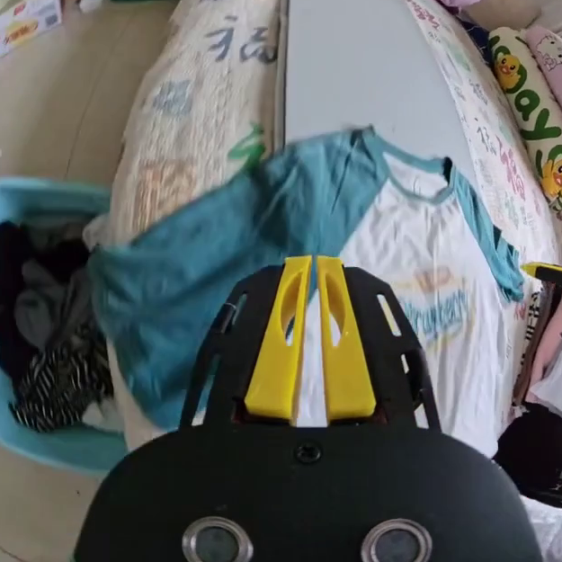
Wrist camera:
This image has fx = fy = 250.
* **3D distance between point (331, 389) and point (177, 299):** 20cm
* **point (204, 148) z-depth:** 25cm
* **depth reading for point (513, 128):** 68cm
* **point (158, 191) distance from lens:** 24cm
* **d(point (204, 148), point (306, 105)):** 14cm
* **point (165, 235) vs point (331, 389) closest:** Point (331, 389)
